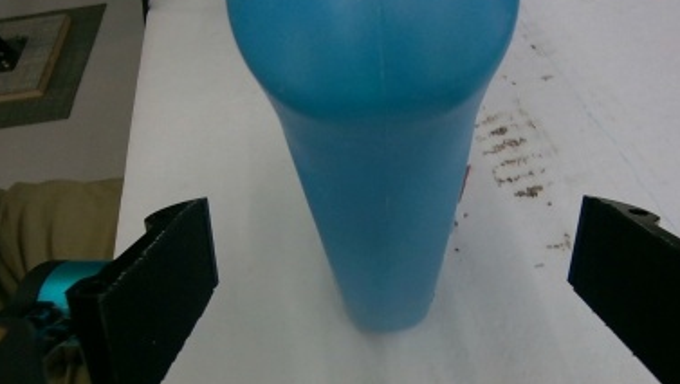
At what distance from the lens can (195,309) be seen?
0.091 meters

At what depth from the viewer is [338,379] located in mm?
179

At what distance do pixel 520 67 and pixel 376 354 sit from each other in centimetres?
21.4

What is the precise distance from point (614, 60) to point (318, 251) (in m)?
0.242

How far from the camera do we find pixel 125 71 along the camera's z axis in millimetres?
1328

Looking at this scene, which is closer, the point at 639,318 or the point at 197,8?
the point at 639,318

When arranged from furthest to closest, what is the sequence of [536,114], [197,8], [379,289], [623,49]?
[197,8] > [623,49] > [536,114] > [379,289]

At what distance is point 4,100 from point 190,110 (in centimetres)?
144.7

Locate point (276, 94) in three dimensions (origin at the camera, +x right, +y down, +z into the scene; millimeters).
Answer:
(-10, -15, 62)

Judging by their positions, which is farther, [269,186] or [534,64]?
[534,64]

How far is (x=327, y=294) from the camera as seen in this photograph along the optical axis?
20.0 cm

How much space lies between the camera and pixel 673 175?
215 millimetres

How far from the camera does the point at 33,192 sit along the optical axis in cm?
38.9

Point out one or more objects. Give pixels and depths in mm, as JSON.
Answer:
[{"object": "bottle", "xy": [377, 154], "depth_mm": 67}]

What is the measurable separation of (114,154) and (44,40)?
0.659 meters

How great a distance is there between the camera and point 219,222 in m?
0.229

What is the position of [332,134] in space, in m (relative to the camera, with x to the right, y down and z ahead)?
(-0.001, -0.009, 0.064)

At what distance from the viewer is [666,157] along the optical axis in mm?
221
